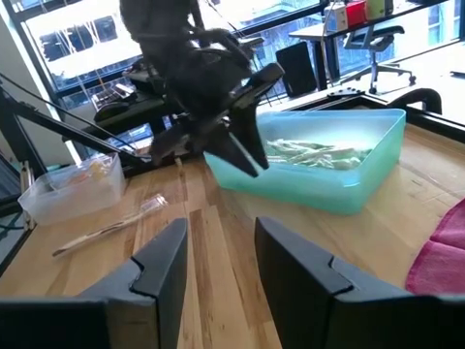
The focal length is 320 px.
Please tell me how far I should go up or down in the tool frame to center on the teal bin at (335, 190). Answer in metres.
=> 0.093 m down
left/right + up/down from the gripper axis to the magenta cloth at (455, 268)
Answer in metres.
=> 0.219 m right, 0.119 m down
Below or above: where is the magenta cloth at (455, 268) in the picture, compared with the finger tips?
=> Below
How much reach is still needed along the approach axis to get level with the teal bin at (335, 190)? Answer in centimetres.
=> About 24.7 cm
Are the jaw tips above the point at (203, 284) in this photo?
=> Yes
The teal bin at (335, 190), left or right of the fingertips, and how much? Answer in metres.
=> 0.154 m right
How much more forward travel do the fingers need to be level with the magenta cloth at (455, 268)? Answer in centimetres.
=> About 13.4 cm
